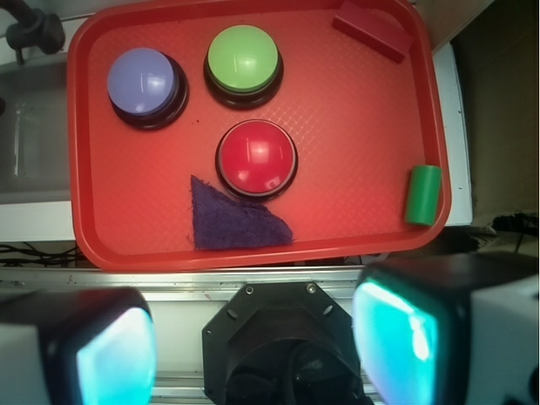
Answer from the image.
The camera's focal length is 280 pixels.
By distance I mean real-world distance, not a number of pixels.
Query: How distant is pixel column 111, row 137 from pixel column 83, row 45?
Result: 12.0 cm
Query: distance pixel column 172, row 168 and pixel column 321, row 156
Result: 17.0 cm
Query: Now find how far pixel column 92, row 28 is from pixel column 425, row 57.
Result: 39.6 cm
